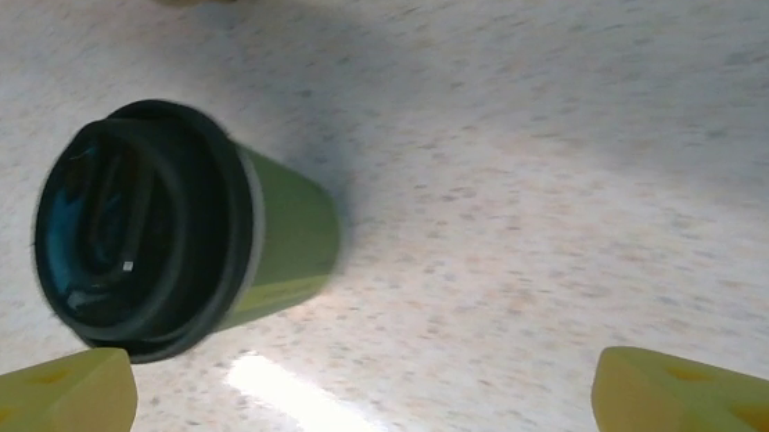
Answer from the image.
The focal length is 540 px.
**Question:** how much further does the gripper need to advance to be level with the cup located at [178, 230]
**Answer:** 6.6 centimeters.

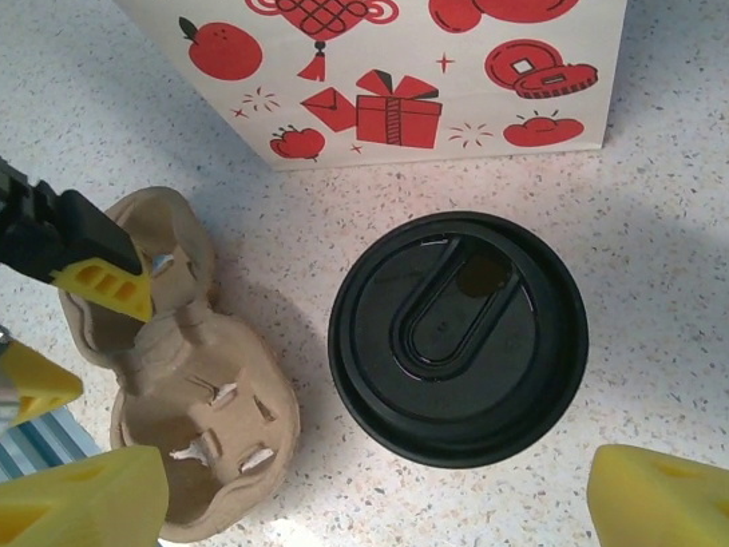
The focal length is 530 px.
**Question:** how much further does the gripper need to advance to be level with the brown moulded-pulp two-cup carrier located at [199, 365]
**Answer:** 17.9 centimeters.

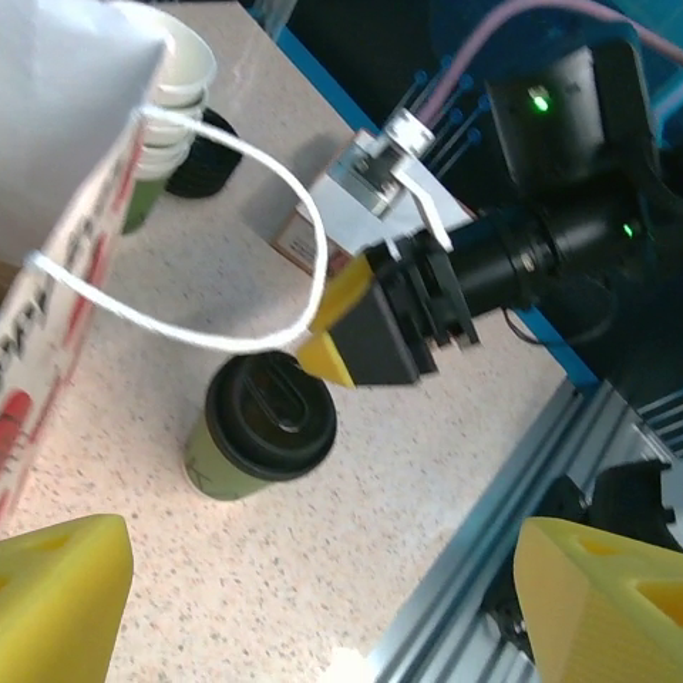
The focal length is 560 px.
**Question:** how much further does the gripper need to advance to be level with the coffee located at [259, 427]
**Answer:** 20.2 centimeters.

